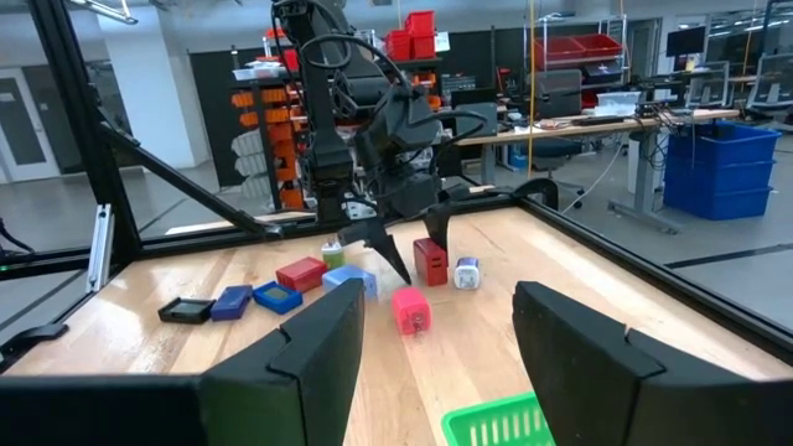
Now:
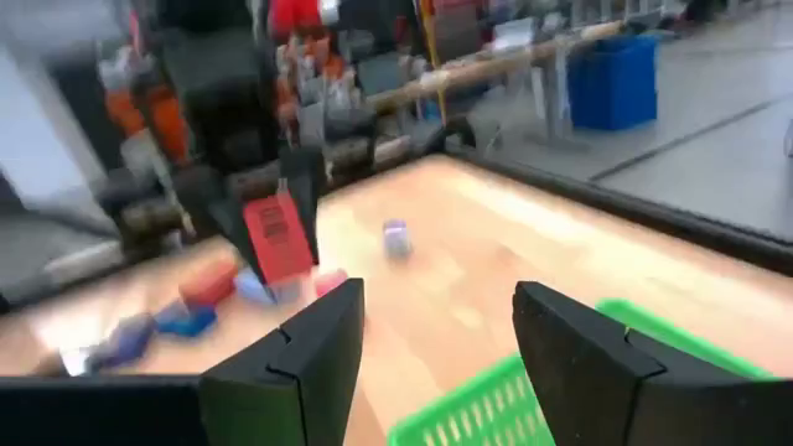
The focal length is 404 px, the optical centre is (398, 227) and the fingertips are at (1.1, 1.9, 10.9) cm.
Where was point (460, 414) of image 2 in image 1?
[501, 421]
